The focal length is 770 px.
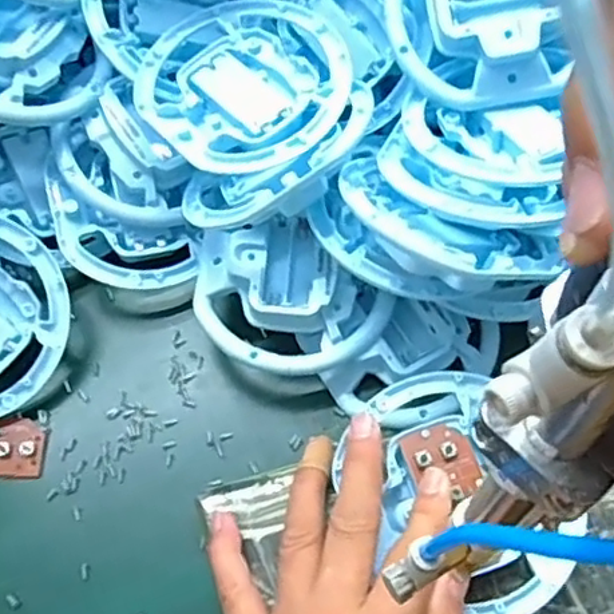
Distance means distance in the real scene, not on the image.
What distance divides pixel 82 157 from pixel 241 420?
17.1 centimetres

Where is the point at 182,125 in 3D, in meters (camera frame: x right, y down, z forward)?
(-0.061, -0.090, 0.379)

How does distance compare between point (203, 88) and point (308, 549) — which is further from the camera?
point (203, 88)

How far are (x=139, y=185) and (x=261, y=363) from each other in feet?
0.39

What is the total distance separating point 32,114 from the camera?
15.41 inches

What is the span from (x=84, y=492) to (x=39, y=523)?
0.03m

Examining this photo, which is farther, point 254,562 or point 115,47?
point 115,47

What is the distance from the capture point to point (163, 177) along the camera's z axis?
40.5 cm

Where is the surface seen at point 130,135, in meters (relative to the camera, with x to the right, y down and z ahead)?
(-0.092, -0.089, 0.401)

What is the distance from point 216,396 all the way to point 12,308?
0.380 feet

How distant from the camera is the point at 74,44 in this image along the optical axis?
0.41 metres

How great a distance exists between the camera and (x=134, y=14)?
1.345 ft

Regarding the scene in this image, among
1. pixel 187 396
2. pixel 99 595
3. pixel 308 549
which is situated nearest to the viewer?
pixel 308 549

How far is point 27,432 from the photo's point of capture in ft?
1.28

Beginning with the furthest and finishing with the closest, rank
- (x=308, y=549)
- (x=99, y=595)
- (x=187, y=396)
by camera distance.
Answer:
1. (x=187, y=396)
2. (x=99, y=595)
3. (x=308, y=549)

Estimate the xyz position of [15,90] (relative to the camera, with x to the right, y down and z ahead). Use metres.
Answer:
(-0.145, -0.108, 0.381)

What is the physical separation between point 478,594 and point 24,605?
0.678 feet

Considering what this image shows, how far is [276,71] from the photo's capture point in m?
0.39

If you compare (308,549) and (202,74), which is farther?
(202,74)

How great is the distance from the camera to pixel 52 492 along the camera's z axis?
0.38 m

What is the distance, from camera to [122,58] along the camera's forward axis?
393mm

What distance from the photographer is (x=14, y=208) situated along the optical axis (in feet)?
1.40

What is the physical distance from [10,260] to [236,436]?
149mm
